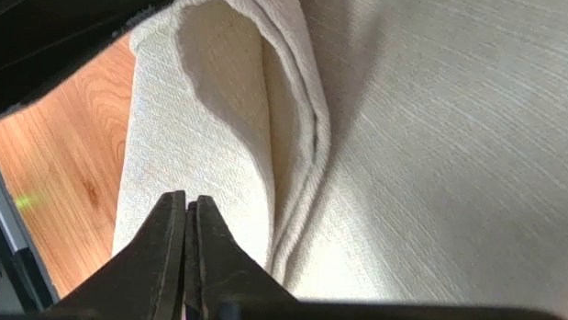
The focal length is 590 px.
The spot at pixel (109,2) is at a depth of 5.6 in.
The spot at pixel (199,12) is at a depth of 6.4 in.
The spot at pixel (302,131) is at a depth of 6.5 in.
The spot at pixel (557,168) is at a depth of 5.0 in.
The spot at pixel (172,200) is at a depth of 5.3 in.
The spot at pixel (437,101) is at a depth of 5.6 in.
